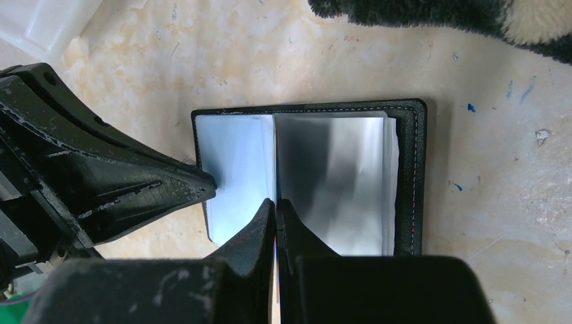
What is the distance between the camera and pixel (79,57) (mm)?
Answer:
About 301 millimeters.
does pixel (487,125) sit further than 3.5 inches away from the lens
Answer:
yes
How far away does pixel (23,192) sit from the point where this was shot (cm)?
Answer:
Pixel (23,192) sits about 14.0 centimeters away.
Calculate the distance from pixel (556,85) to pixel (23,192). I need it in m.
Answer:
Around 0.231 meters, point to point.
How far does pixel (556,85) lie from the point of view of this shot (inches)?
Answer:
4.1 inches.
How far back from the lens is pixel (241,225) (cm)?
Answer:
Pixel (241,225) sits about 20.5 centimeters away.
